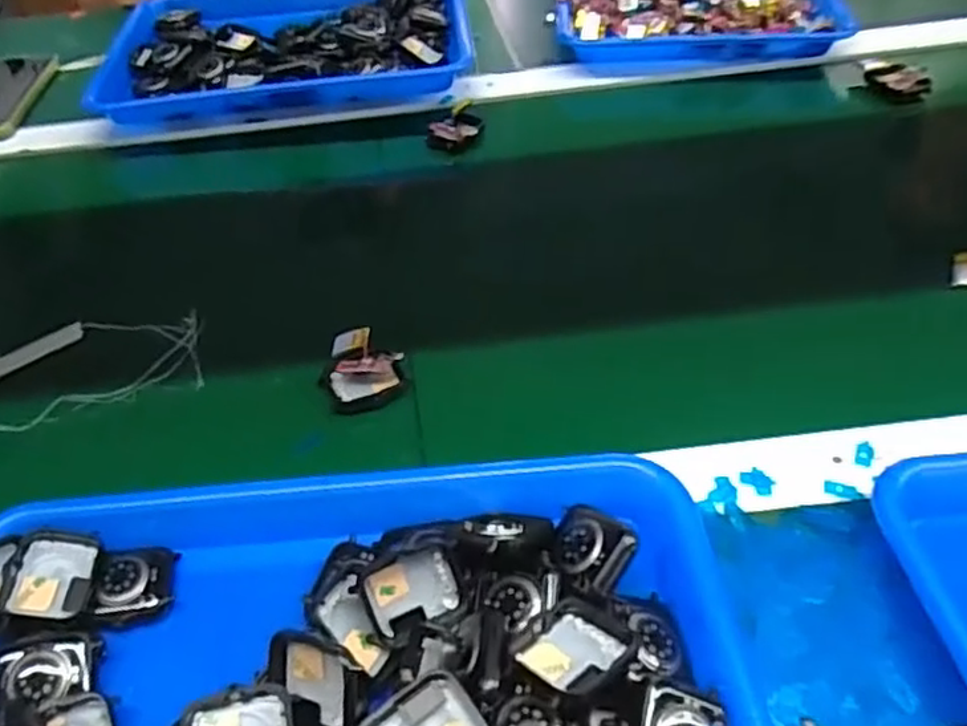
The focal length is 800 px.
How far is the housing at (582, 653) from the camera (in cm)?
31.0
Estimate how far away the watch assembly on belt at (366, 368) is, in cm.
47.1
